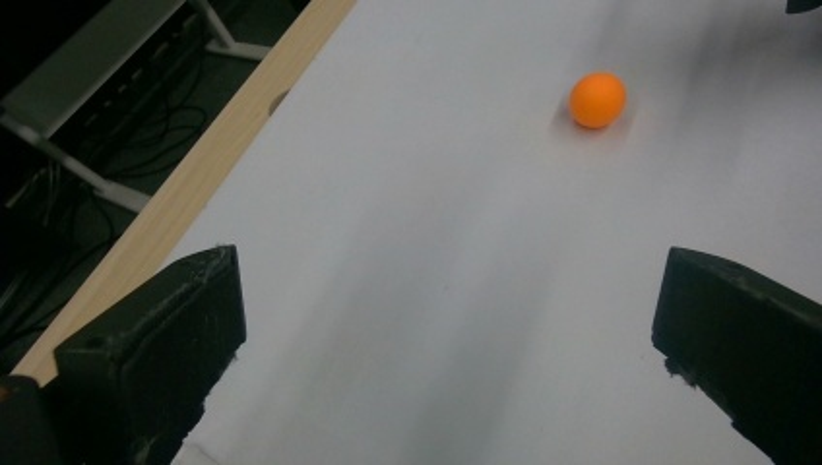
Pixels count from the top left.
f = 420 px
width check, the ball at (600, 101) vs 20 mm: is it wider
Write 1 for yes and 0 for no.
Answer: 1
